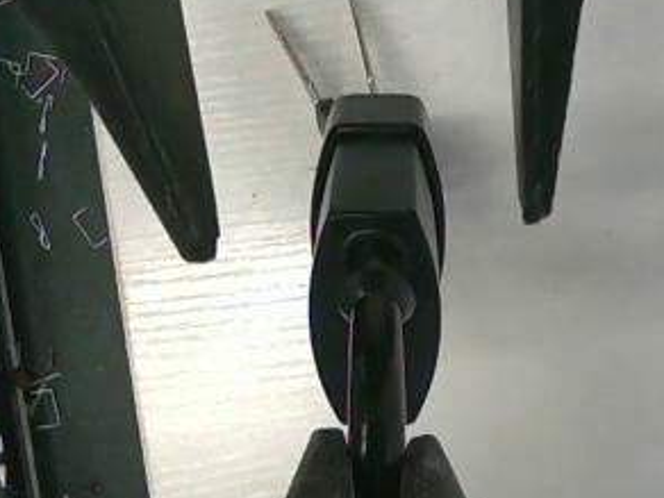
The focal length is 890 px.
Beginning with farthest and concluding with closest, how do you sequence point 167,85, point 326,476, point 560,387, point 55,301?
point 55,301 > point 560,387 > point 167,85 > point 326,476

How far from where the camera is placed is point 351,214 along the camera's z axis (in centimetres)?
16.1

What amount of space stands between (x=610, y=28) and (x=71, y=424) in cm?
21.5

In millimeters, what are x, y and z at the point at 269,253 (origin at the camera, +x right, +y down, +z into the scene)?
(-19, 2, 280)

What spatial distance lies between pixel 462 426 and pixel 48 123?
167 millimetres

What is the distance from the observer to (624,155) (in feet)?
0.889

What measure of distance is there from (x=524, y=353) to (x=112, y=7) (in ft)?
0.571

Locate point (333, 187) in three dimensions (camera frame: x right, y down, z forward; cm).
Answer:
(0.0, -1.1, 17.0)

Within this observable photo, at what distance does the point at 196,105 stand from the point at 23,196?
145 millimetres

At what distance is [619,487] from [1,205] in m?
0.221

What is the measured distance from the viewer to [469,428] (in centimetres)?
27.3

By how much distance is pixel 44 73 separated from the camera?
0.304 metres

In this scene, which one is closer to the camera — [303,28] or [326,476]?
[326,476]

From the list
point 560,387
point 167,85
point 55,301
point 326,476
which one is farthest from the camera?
point 55,301

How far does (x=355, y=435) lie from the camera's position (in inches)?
5.23

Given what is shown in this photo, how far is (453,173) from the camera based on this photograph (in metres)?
0.275

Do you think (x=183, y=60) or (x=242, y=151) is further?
(x=242, y=151)

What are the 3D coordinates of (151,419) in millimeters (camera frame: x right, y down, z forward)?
(-57, 54, 282)

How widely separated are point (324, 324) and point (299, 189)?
4.60 inches

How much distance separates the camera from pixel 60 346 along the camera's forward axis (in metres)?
0.302

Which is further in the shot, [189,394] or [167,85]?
[189,394]

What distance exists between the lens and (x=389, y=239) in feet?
0.529

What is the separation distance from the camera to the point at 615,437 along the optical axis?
269mm
